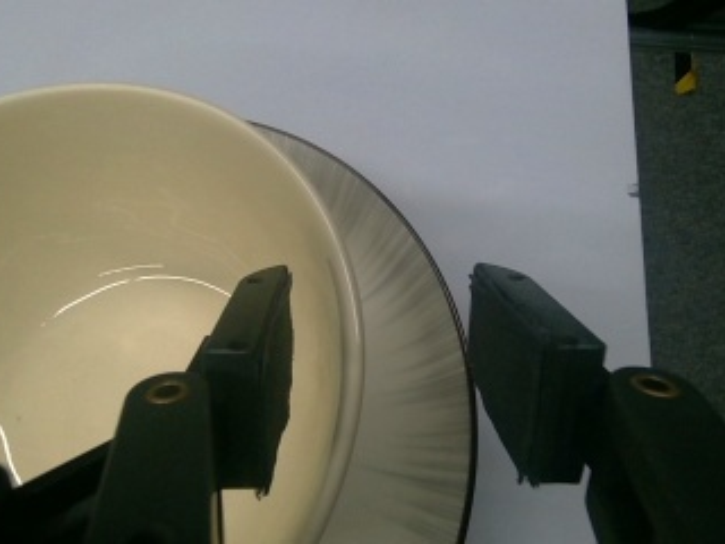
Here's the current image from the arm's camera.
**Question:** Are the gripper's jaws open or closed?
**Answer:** The gripper's jaws are open, with a wide gap between them.

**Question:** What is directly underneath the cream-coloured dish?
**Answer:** A grey and white plate with a dark rim is underneath it.

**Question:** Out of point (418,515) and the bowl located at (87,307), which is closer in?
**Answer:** point (418,515)

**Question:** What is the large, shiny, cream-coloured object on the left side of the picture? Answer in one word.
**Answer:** Bowl

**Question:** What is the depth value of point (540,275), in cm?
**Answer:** 16.8

